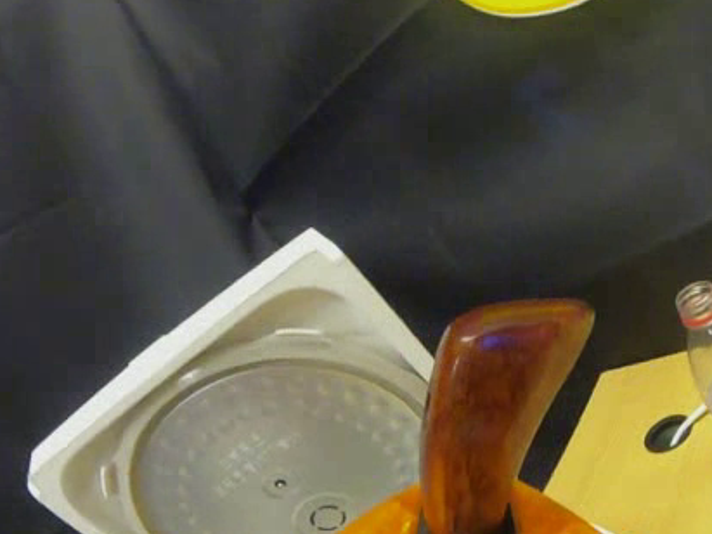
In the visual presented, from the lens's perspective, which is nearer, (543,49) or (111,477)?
(111,477)

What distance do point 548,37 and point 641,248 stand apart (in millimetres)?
289

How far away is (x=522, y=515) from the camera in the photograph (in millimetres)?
113

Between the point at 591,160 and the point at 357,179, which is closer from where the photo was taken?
the point at 591,160

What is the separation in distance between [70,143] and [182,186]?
22.4 centimetres

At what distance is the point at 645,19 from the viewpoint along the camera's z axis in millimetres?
436

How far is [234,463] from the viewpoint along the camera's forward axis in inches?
11.51

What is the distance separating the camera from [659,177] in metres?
0.514

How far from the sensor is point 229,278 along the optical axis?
34.59 inches

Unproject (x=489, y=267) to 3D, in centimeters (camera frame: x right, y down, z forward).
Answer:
(17.3, 0.2, 71.2)

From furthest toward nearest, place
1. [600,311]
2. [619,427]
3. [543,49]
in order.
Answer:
1. [600,311]
2. [619,427]
3. [543,49]

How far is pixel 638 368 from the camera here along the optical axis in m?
0.663

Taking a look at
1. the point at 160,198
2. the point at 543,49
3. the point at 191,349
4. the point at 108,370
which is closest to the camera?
the point at 191,349

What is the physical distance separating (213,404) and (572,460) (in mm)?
489

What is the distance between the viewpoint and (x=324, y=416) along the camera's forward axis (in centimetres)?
29.9

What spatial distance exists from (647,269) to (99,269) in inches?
29.83

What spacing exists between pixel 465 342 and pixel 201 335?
0.635 feet

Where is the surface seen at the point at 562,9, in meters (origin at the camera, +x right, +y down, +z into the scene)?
(0.199, -0.299, 0.482)

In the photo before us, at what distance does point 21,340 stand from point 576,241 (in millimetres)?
759

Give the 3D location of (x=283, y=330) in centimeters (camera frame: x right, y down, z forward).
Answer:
(-3.7, 3.6, 27.6)

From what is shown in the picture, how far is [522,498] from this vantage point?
120 mm

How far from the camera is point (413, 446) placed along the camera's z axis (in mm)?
309

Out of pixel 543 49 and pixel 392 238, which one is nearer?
pixel 543 49
